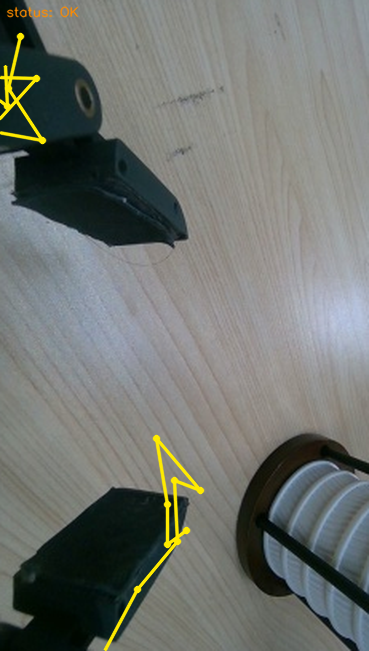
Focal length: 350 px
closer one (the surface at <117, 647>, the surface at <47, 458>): The surface at <47, 458>
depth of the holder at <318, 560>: 16.8 cm
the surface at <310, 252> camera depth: 22.2 cm
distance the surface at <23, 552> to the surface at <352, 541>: 15.5 cm
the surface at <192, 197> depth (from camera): 17.4 cm
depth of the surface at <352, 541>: 16.8 cm
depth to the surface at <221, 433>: 19.8 cm
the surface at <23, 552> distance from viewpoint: 14.7 cm
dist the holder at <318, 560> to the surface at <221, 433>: 7.7 cm
